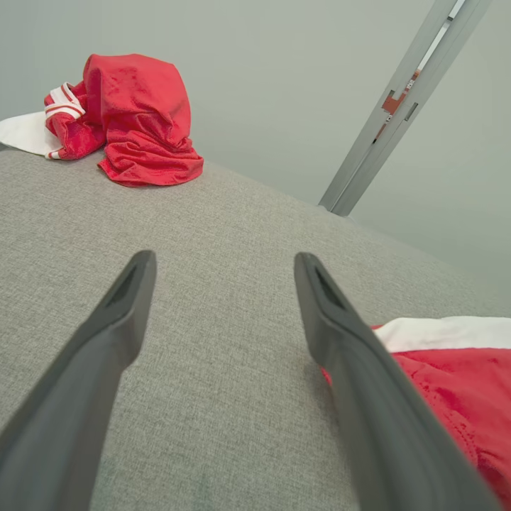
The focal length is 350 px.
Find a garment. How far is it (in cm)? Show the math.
Position in the image: (124, 108)
Opposite edges: (45, 121), (190, 118)
Apparent size = sqrt((190 - 45)**2 + (121 - 118)**2) = 145 px
Real size ~ 15.3 cm
Depth = focal length * real size / apparent size = 350 * 15.3 / 145 = 36.9 cm
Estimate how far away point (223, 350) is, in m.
0.227
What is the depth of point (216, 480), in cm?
17.2
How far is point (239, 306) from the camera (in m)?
0.259
